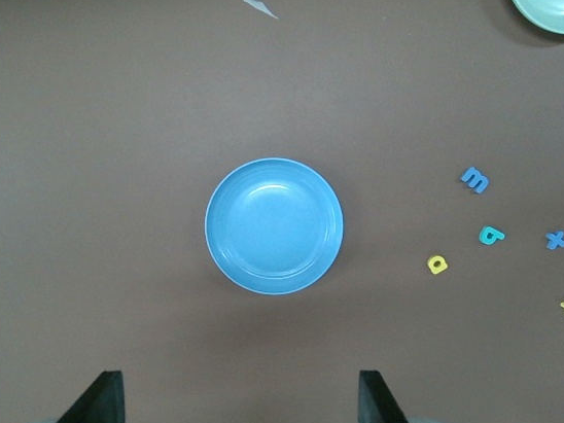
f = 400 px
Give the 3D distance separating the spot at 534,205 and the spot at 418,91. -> 24.1 centimeters
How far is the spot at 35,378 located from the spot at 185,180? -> 40.5 centimeters
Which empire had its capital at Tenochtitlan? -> Tenochtitlan was the capital of the Aztec Empire.
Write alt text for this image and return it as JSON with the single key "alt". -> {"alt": "Overhead view of an empty blue plate on a brownish-grey surface, with small colourful letter-like pieces to the right and two dark gripper fingers at the bottom"}
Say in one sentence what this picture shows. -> A round blue plate sits on a plain brownish-grey surface, with a few small colourful letter-like pieces to its right and the dark tips of your gripper at the bottom.
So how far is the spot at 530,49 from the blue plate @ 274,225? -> 43.5 centimeters
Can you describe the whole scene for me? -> You are looking down at a brownish-grey surface with an empty blue plate near the middle. Small blue, teal and yellow pieces shaped like letters or symbols are scattered to the right, and part of a pale green dish shows in the top right corner. A thin pale sliver of something is visible at the top edge, and your two dark gripper fingers reach in from the bottom.
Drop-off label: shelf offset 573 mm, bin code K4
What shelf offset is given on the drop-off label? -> 573 mm
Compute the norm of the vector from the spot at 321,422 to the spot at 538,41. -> 64.6 centimeters
